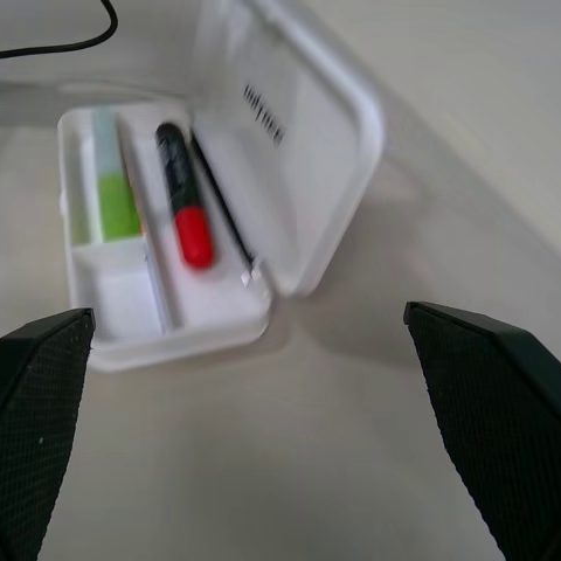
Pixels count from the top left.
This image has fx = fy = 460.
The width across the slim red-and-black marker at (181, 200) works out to 1.7 centimeters.
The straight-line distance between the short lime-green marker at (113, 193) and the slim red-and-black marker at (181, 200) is 3.7 centimeters.
